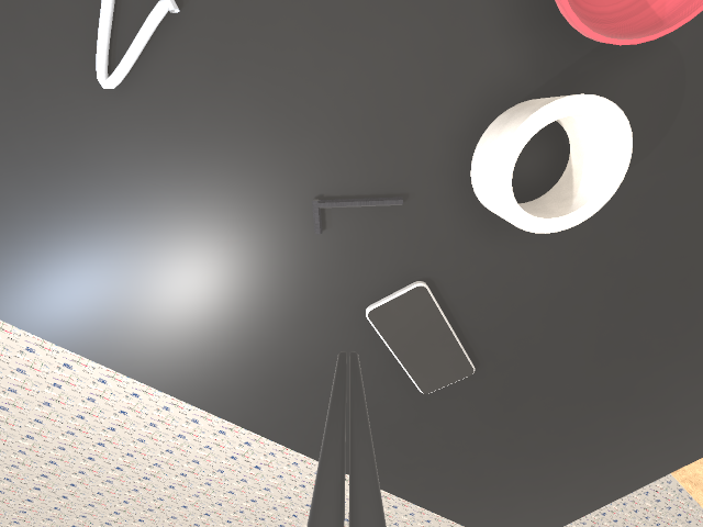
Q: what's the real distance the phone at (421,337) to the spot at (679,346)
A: 331 millimeters
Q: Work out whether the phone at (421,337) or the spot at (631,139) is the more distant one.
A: The phone at (421,337)
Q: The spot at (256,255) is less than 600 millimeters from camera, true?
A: Yes
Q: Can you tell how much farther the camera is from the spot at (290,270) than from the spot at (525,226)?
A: 66 millimeters
